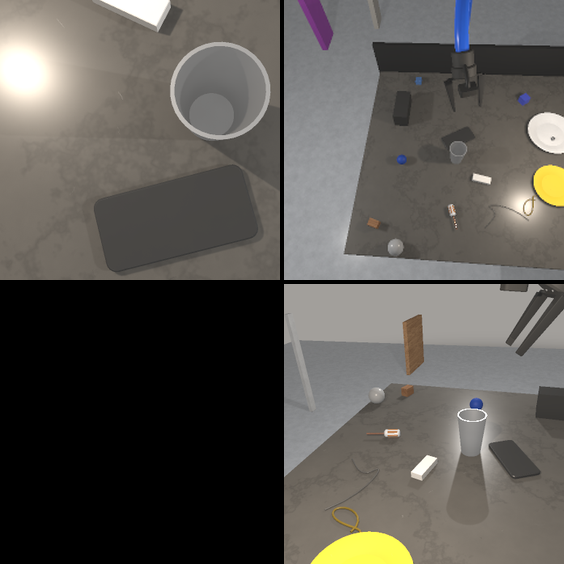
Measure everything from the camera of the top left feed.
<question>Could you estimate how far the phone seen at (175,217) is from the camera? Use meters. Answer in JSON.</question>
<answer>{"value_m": 0.354}</answer>
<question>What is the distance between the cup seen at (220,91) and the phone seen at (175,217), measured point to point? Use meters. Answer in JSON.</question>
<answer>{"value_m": 0.125}</answer>
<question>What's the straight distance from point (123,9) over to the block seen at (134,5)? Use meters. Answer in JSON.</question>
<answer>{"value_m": 0.011}</answer>
